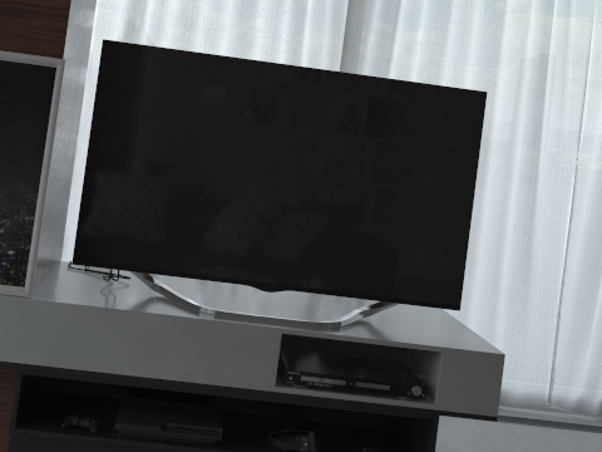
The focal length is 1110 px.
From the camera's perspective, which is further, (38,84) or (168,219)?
(168,219)

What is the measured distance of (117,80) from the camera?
3411 mm

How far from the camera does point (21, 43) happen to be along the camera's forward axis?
322cm

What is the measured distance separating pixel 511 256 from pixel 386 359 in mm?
1347

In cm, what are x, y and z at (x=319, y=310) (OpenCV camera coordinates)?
(6, 28, 376)

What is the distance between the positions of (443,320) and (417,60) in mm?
1431

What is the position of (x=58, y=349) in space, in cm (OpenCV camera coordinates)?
(-70, 35, 326)

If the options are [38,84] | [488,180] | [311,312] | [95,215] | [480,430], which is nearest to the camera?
[38,84]

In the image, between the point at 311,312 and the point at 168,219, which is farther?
the point at 311,312

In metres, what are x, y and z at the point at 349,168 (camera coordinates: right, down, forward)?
(0.15, -0.18, 3.51)

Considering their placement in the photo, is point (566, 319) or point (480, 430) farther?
point (566, 319)

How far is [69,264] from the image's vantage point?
157 inches

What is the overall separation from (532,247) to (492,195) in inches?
11.4

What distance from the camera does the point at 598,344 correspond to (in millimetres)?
5042

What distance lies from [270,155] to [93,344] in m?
0.79

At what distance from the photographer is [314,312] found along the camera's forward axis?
3719 millimetres

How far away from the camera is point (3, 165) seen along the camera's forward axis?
3.23 m

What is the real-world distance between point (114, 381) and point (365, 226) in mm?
903

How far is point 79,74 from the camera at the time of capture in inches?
149

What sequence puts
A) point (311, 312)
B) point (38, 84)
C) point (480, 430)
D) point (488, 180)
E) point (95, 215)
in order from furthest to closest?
point (488, 180)
point (480, 430)
point (311, 312)
point (95, 215)
point (38, 84)

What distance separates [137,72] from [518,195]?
2165 mm

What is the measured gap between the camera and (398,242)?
11.6 ft

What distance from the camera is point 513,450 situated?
435cm
